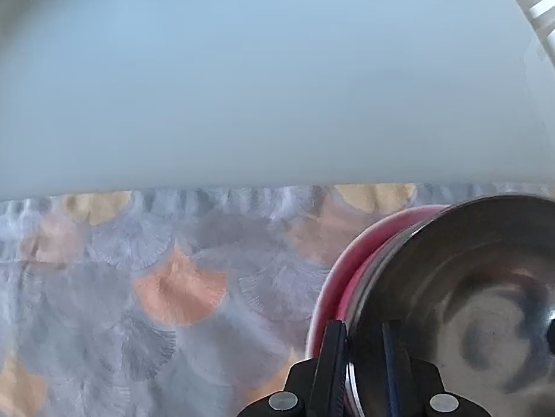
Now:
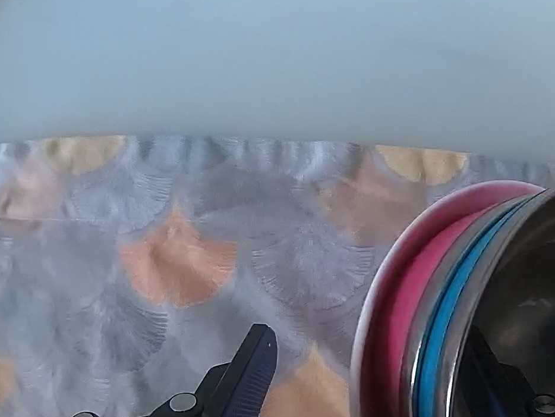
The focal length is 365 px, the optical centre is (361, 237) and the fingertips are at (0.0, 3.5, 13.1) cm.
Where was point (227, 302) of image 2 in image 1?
[221, 319]
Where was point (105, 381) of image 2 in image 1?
[126, 389]
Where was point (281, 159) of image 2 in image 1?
[258, 203]
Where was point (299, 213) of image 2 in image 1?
[274, 246]
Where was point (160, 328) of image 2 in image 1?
[170, 342]
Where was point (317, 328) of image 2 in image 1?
[293, 336]
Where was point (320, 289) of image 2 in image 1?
[295, 305]
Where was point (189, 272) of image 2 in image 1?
[190, 298]
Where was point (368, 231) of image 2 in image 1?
[330, 256]
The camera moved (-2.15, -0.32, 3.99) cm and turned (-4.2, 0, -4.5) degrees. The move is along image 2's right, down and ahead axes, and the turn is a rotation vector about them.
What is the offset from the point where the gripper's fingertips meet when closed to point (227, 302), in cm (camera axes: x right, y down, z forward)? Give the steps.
Same point in image 1: (221, 319)
Lens distortion: too large to triangulate
Depth by eye ≈ 14.9 cm
Right of the camera ≈ -5.8 cm
Down from the camera ≈ 2.8 cm
From the fingertips = (right, down, depth) − fingertips = (-5.8, 2.8, 14.9) − (0.0, 3.5, 13.1) = (-5.8, -0.7, 1.8) cm
Would the fingertips close on that exact spot? no
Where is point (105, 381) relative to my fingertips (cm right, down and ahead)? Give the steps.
Same point in image 1: (126, 389)
Lens distortion: noticeable, but triangulation still works here
Without the rotation = (126, 389) rotated by (4.2, 0, 4.5) degrees = (122, 340)
Parallax in y = 340 − 381 = -41 px
Pixels from centre = 340 − 237 = 103 px
Depth = (focal length × move down − pixels from centre × move ahead) / parallax = (365 × (-0.32) − 103 × 3.99) / (-41) = (-116.8 − 410.97) / (-41) = -527.77 / (-41) = 12.9 cm
Right of the camera ≈ -11.9 cm
Down from the camera ≈ 6.7 cm
From the fingertips = (right, down, depth) − fingertips = (-11.9, 6.7, 12.9) − (0.0, 3.5, 13.1) = (-11.9, 3.2, -0.2) cm
Would the fingertips close on that exact spot? no
